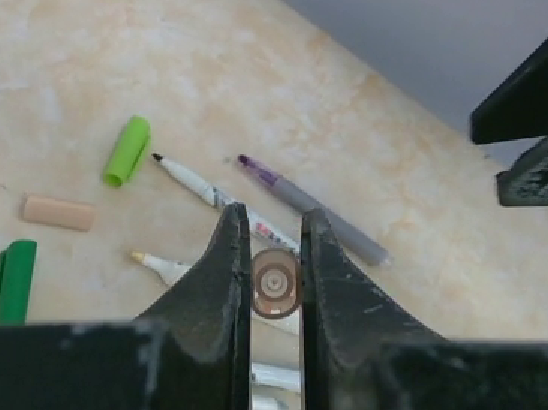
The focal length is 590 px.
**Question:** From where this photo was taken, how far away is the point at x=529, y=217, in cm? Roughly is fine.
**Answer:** 43 cm

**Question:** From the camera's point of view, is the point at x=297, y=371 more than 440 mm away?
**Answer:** no

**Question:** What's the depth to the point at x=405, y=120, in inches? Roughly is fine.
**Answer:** 17 in

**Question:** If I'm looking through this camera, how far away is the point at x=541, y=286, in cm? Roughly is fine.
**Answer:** 40 cm

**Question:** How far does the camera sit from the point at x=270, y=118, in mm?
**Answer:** 372 mm

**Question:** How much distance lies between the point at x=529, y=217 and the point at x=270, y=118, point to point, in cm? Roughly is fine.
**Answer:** 21 cm

